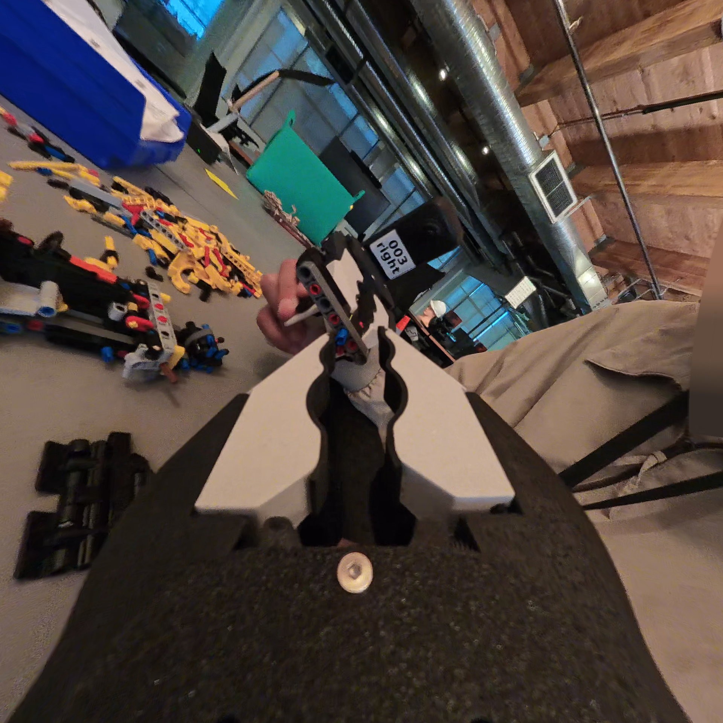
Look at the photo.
<question>Is the distance from the camera to the spot at (435, 142) greater than the distance to the dark grey holed beam at pixel (324, 301)? Return a boolean.</question>
<answer>true</answer>
<question>From the camera's point of view, which is nearer: the part-built black chassis at pixel (98, 313) or the black sub-assembly at pixel (78, 497)?</question>
<answer>the black sub-assembly</answer>
<question>What's the distance from my viewpoint to the spot at (603, 176) (inches)?</question>
<answer>roughly 134.5 in</answer>
